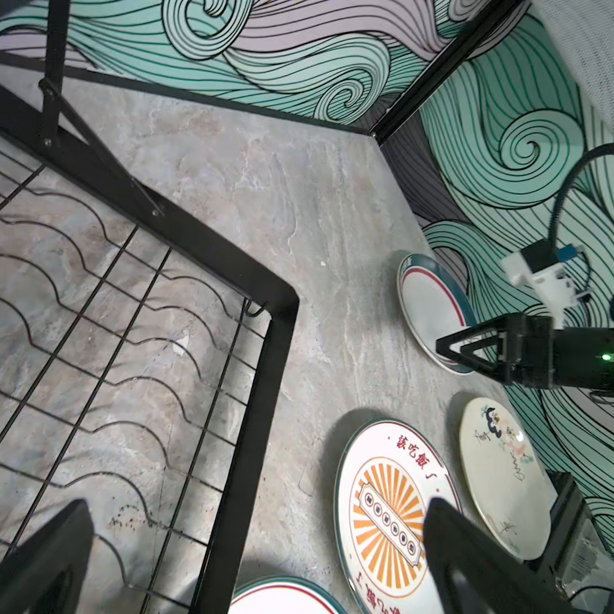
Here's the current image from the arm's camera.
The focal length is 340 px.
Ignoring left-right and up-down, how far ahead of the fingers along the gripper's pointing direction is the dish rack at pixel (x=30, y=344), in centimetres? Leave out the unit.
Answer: 15
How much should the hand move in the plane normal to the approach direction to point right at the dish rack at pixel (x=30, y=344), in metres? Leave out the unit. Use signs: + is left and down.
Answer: +0.16, +0.04
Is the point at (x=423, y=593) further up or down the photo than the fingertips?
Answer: down
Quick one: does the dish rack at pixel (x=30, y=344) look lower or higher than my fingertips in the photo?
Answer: higher
